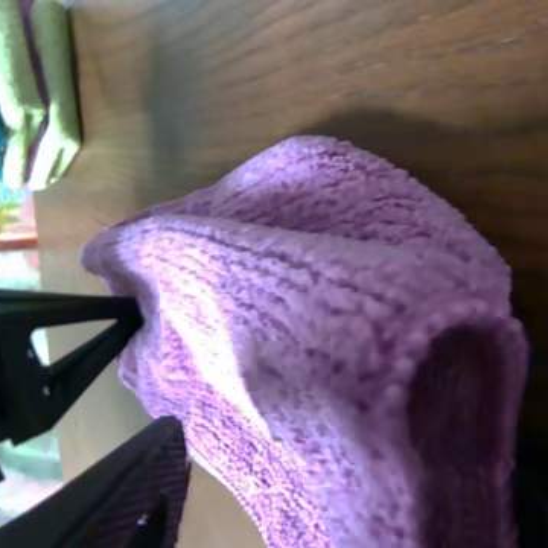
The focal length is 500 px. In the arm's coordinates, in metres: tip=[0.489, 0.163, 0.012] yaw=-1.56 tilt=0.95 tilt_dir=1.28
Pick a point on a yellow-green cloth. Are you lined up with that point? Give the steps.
Yellow-green cloth: pixel (23, 114)
Going straight down, the gripper lands at: (423, 414)
Error right in the picture ≈ -0.399 m
Error up in the picture ≈ 0.102 m
Picture right, in the arm's axes = (cos(yaw), sin(yaw)) = (cos(-1.56), sin(-1.56)) = (0.011, -1.000)
Picture up, in the arm's axes = (-sin(yaw), cos(yaw)) = (1.000, 0.011)
Move = error right · picture right + error up · picture up = -0.399 · (0.011, -1.000) + 0.102 · (1.000, 0.011) = (0.098, 0.400) m
New position = tip + move = (0.489, 0.163) + (0.098, 0.400) = (0.587, 0.563) m
Distance to move = √(0.098² + 0.400²) = 0.412 m
Lined up (within 0.02 m)? 0.412 ≥ 0.02, so no
